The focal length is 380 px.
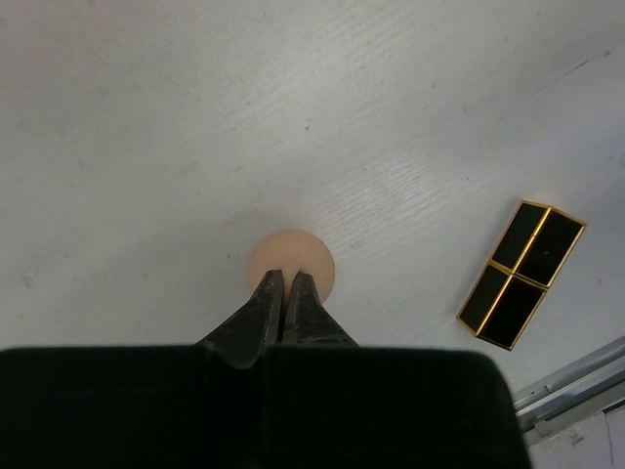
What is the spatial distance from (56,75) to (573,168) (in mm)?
263

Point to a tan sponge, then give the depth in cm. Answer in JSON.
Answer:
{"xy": [293, 249], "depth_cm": 18.1}

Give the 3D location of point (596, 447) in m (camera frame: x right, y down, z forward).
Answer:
(0.184, 0.132, 0.240)

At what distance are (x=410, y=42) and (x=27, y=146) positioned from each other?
19.1 cm

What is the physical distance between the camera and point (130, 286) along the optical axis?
20.2 centimetres

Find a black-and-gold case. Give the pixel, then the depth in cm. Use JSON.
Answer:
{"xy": [520, 274], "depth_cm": 19.0}

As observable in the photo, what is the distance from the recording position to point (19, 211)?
0.621 feet

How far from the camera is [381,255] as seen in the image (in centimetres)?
20.6

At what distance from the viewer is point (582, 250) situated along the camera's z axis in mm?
213

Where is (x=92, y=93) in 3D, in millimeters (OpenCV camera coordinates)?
(-101, -68, 179)

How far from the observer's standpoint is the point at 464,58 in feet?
0.609

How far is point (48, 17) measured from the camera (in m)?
0.171

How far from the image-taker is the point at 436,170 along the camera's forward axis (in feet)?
0.648

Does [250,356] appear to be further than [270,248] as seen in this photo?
No

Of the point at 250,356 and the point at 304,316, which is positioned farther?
the point at 304,316

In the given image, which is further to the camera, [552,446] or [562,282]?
[552,446]

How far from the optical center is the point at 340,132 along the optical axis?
0.624ft

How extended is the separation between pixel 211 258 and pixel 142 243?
36mm

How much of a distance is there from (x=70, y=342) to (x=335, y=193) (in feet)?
0.538
